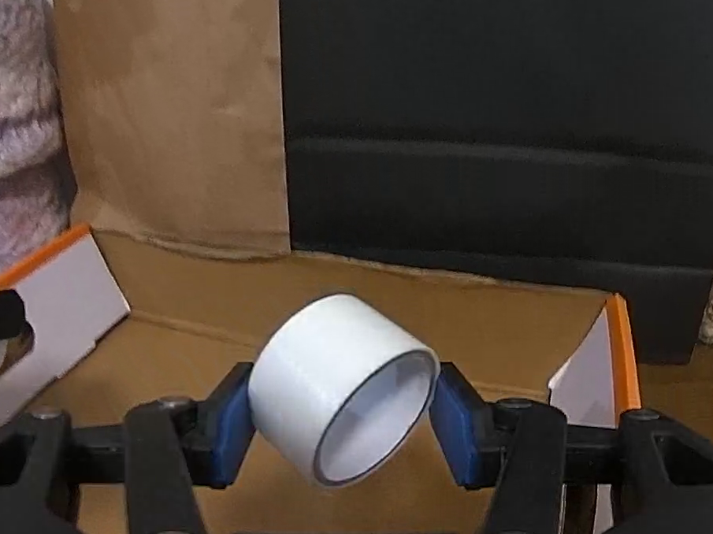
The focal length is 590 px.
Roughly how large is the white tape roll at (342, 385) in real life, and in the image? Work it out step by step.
Actual size ≈ 3.7 cm
Edges: (287, 457), (388, 319)
Size in pixels = √((388 - 287)² + (457 - 319)²) = 171 px
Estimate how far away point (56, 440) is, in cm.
7.8
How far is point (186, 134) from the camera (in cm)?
38.1
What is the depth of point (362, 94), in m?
0.307
